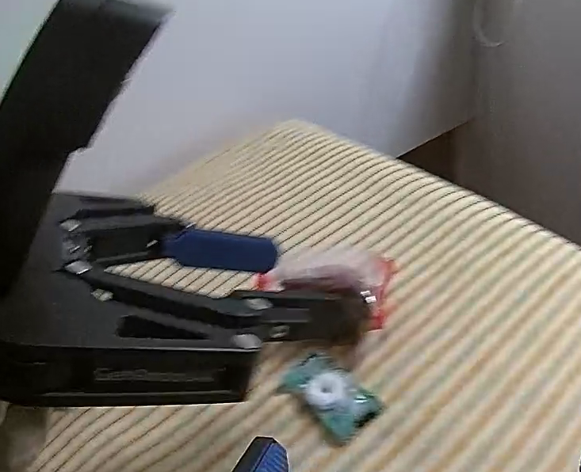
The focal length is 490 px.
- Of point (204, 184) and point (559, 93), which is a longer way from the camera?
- Point (559, 93)
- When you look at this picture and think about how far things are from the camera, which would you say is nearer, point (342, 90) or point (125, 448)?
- Point (125, 448)
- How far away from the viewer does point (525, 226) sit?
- About 28.0 cm
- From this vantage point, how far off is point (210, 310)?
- About 15.2 cm
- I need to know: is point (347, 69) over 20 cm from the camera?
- Yes
